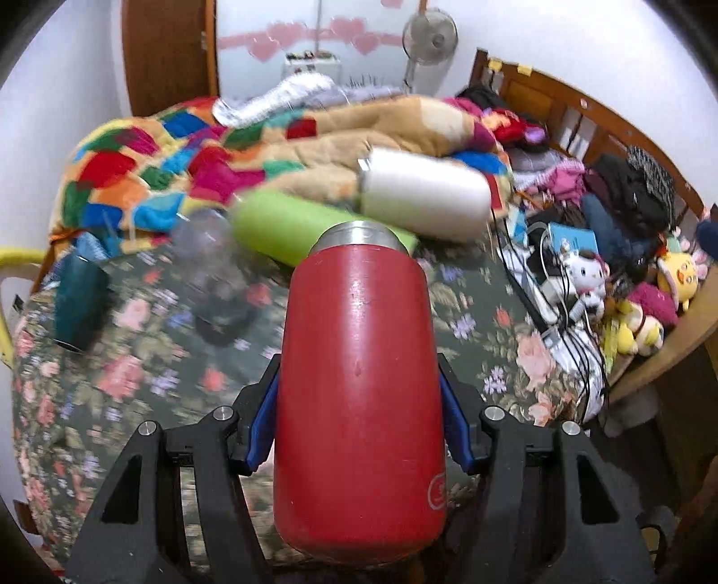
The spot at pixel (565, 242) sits 61.1 cm from the camera.
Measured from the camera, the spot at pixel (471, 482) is 16.9 cm away.
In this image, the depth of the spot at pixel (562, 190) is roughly 72.6 cm.
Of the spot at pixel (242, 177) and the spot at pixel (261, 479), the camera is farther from the spot at pixel (242, 177).
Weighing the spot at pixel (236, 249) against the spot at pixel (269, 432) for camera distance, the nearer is the spot at pixel (269, 432).
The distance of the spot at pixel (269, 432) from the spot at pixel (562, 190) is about 105.6 cm.
